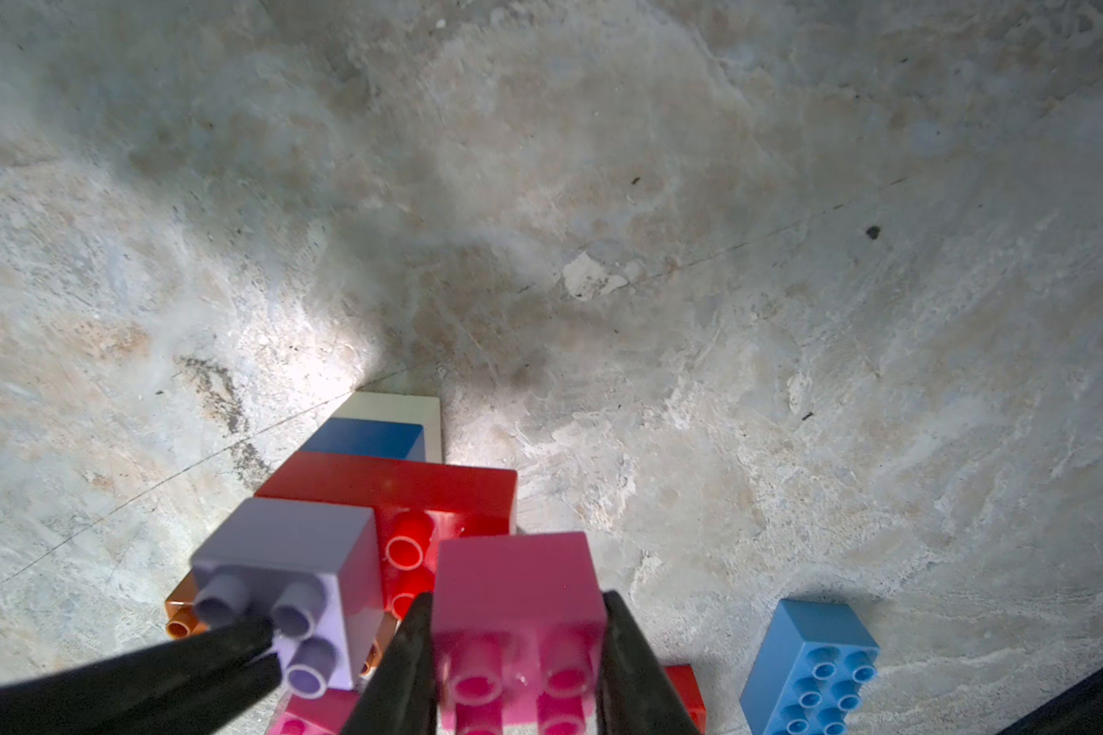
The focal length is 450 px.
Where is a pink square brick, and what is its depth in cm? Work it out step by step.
Location: (518, 604)
Opposite edges: (434, 646), (602, 638)
Span in the image = √((602 − 434)² + (646 − 638)²) = 168 px
True span ≈ 2.9 cm
Depth = focal length × true span ÷ span in the image = 450 × 2.9 ÷ 168 = 7.8 cm
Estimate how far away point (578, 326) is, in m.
0.151
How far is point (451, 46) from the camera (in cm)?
12.2
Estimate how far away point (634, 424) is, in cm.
16.5
